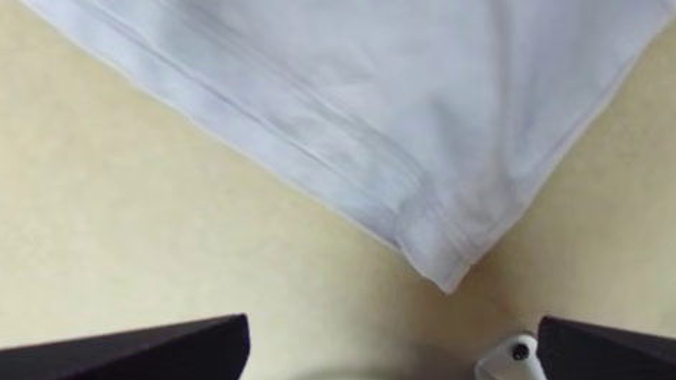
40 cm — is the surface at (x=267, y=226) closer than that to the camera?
yes
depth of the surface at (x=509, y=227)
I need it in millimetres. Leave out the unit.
175
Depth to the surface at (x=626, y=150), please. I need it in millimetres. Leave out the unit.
162
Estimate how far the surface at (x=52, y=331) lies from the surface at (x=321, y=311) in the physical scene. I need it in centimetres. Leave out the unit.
13.6
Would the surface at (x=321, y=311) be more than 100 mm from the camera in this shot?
yes
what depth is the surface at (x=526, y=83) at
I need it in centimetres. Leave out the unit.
15.7
